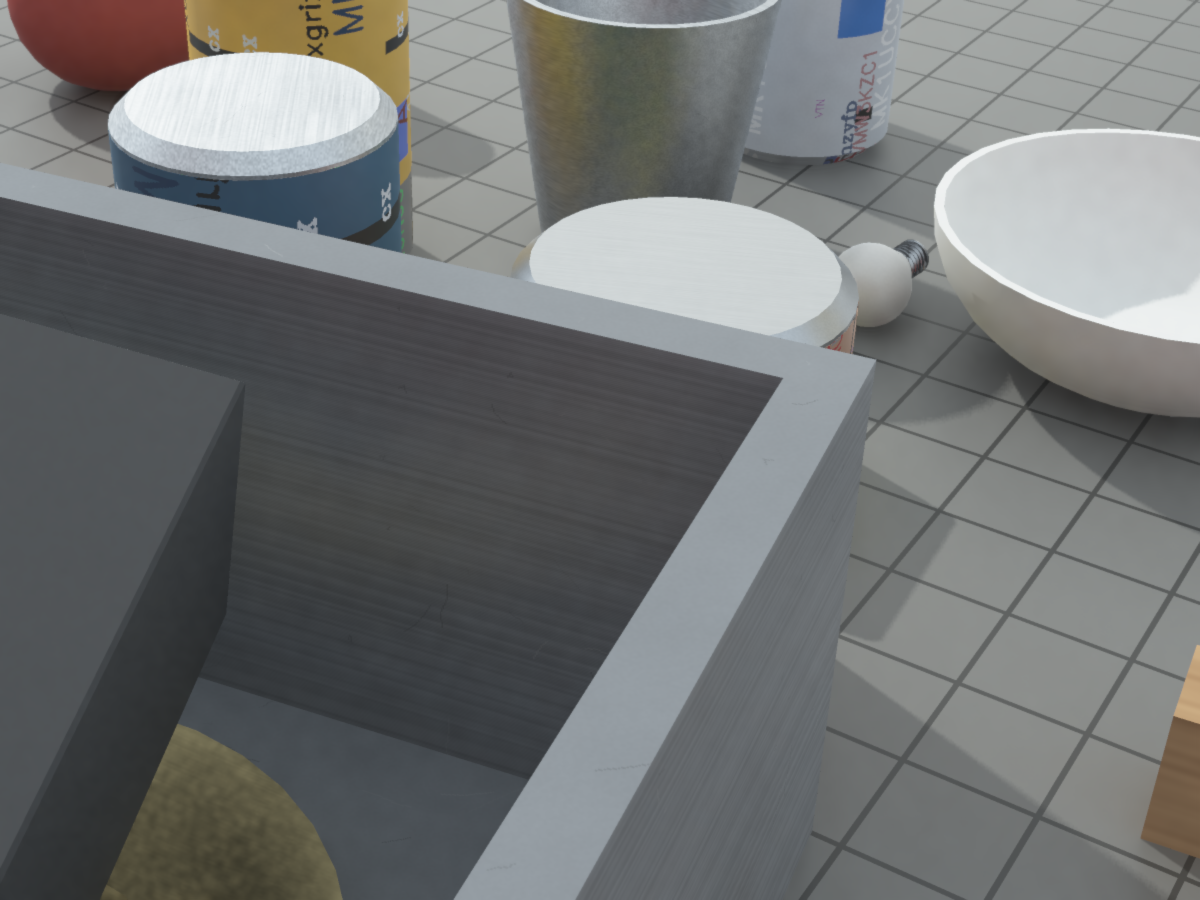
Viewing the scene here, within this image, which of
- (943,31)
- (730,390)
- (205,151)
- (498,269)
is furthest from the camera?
(943,31)

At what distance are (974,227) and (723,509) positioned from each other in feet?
1.08

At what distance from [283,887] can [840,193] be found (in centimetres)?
39.5

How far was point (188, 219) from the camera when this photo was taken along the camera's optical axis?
0.38 m

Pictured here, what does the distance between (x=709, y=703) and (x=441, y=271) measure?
124 mm

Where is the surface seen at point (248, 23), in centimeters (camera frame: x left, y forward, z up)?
(10.3, 54.4, 12.5)

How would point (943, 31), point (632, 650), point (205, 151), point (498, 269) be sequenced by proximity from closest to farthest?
point (632, 650), point (205, 151), point (498, 269), point (943, 31)

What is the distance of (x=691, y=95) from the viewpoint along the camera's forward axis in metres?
0.58

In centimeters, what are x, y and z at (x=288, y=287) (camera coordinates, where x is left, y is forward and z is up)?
(6.2, 36.8, 3.2)

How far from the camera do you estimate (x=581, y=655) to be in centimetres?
38.8

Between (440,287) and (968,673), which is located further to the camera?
(968,673)

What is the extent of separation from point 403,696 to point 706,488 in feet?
0.33

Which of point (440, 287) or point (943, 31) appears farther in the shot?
point (943, 31)

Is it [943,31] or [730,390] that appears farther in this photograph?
[943,31]

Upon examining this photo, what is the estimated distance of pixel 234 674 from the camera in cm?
43.3

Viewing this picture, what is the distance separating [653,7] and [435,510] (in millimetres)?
318

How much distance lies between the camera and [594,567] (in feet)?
1.23

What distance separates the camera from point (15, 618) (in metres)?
0.29

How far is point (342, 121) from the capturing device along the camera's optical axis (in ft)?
1.37

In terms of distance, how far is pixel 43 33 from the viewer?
0.70 m

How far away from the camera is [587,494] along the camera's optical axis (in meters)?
0.37

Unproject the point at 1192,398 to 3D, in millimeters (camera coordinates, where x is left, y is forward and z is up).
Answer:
(-166, 519, 14)

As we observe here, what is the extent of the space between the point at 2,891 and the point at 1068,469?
352mm
